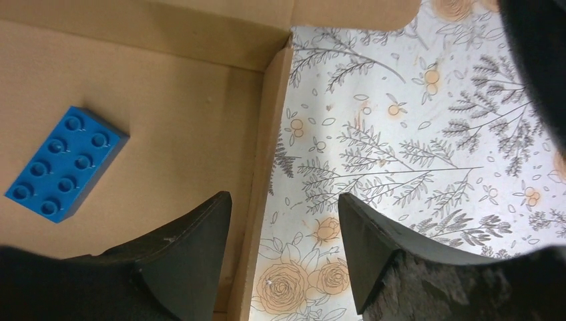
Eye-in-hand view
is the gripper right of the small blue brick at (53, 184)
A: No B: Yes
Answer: B
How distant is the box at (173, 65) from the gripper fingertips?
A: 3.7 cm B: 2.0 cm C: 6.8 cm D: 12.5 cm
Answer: D
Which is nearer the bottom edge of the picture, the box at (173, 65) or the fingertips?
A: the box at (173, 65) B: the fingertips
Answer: B
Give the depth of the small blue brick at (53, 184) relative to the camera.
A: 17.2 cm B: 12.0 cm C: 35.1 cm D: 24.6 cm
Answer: A
